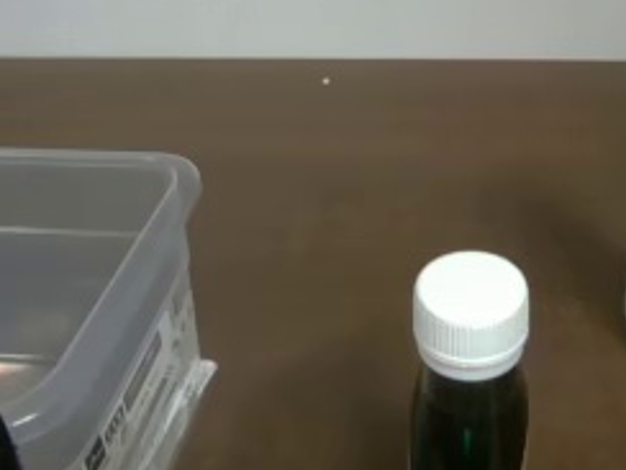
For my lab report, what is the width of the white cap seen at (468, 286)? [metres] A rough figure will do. 0.03 metres
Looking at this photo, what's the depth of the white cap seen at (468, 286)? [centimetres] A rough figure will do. 21 centimetres
